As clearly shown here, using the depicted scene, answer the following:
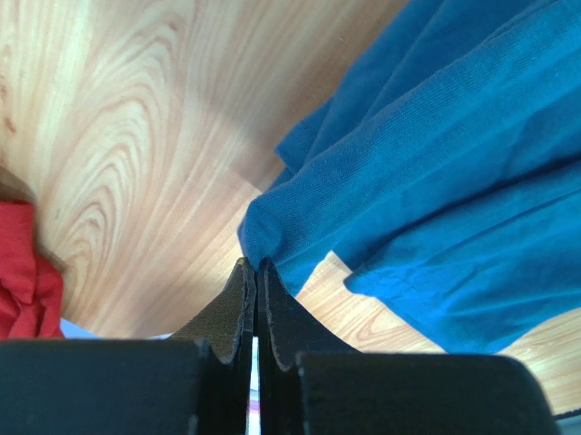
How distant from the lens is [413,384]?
0.03m

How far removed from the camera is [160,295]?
300 millimetres

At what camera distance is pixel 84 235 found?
0.882 feet

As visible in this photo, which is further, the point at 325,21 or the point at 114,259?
the point at 114,259

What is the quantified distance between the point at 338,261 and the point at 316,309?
0.05m

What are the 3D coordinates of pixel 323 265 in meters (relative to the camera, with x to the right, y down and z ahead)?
(0.021, 0.031, 0.255)

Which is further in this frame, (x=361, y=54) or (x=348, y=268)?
(x=348, y=268)

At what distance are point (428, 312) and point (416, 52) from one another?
16.3cm

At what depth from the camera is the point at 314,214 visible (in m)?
0.14

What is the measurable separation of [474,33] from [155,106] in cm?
14.9

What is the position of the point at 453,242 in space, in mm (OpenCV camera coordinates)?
(86, 13, 215)

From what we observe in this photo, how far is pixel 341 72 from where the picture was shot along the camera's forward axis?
18.0 cm

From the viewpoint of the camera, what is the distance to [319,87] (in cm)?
18.5

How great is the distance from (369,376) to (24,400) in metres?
0.03

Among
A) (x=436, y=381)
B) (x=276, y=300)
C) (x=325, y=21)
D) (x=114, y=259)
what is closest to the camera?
(x=436, y=381)

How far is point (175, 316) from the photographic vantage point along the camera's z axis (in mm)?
314

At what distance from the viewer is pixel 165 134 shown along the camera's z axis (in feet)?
0.69
